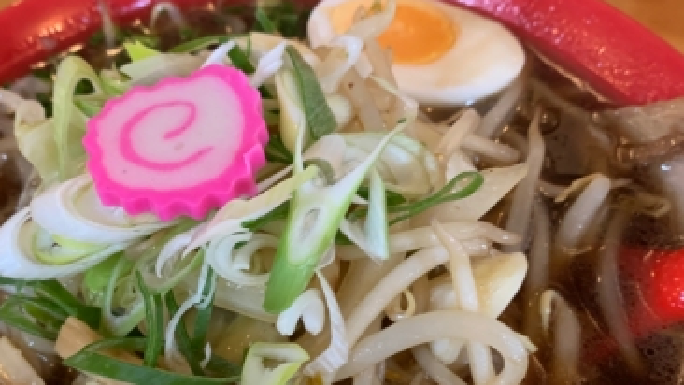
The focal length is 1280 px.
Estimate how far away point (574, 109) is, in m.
0.32
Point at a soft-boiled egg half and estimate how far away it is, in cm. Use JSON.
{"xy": [428, 45], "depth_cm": 32.4}
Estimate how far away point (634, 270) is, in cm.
28.8
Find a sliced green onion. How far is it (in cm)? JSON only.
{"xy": [313, 230], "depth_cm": 24.0}
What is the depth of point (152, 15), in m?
0.34
